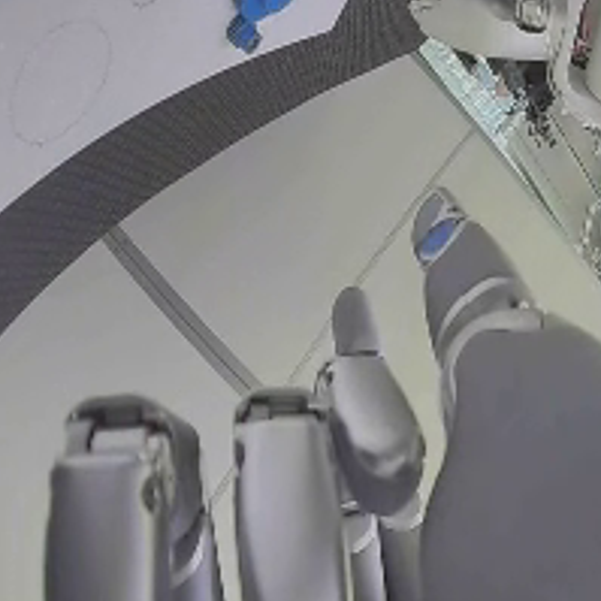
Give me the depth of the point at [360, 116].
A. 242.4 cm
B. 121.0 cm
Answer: B. 121.0 cm
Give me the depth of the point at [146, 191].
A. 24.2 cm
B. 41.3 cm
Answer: B. 41.3 cm
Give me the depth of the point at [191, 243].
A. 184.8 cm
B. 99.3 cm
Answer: B. 99.3 cm
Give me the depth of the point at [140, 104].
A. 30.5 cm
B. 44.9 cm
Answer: A. 30.5 cm
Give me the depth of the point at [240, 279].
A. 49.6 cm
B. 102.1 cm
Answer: B. 102.1 cm
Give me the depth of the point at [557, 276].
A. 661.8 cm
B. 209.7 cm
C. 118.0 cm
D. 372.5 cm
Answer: C. 118.0 cm
